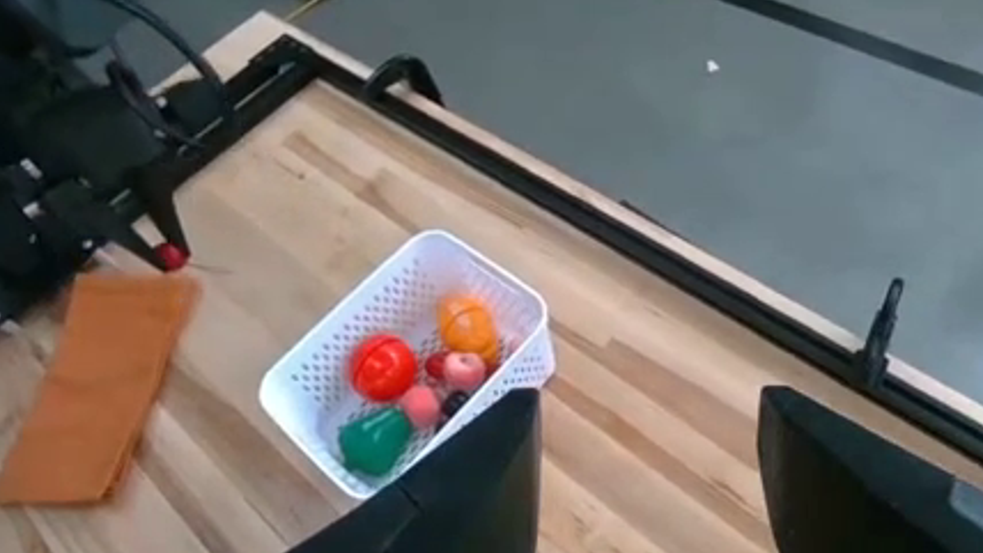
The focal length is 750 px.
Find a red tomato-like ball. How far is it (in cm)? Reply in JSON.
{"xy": [382, 361], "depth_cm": 59.8}
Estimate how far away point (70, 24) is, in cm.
42.0
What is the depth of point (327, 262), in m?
0.727
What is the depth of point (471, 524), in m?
0.066
